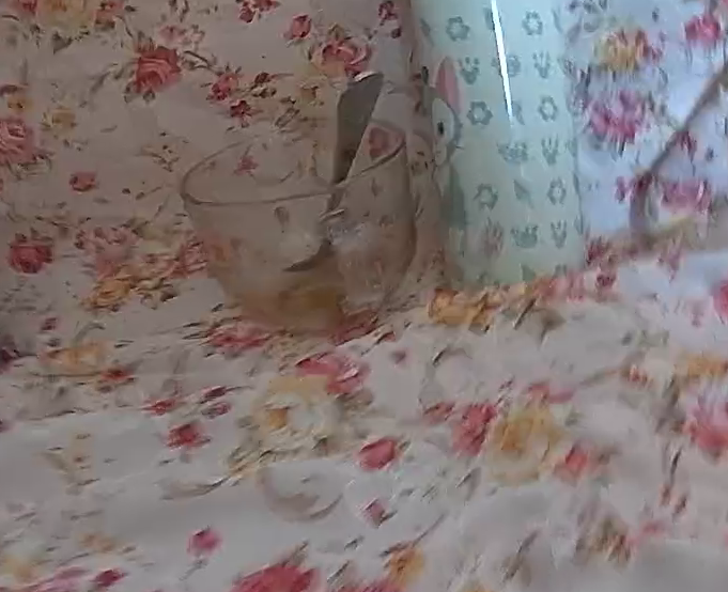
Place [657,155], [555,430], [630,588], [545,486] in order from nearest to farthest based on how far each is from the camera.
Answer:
[630,588]
[545,486]
[555,430]
[657,155]

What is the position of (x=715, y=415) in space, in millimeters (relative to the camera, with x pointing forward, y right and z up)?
(243, 117, -34)

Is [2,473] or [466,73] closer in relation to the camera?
[2,473]

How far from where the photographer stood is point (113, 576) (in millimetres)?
229

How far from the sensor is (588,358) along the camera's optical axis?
0.916 ft

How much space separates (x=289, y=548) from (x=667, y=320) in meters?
0.168

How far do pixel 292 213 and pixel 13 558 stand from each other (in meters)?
0.196

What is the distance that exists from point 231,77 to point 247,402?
0.171 m

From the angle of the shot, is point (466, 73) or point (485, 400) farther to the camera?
point (466, 73)

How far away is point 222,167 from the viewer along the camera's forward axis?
39.1 cm

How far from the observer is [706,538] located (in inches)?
7.82

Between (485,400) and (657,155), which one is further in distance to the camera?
(657,155)

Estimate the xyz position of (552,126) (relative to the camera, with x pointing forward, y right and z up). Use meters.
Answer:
(0.328, 0.080, 0.073)

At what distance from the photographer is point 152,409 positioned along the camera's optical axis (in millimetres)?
302

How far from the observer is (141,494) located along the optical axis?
26.1 centimetres

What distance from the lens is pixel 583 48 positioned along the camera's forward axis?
34.9 cm

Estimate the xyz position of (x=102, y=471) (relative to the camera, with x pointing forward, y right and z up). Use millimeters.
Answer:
(274, -95, -63)

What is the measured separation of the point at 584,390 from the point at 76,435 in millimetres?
189

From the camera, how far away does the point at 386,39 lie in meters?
0.384

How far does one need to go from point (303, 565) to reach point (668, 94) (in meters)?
0.266

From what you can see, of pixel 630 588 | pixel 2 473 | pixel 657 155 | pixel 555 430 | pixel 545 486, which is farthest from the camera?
pixel 657 155

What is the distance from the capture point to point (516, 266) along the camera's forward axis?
1.091 feet
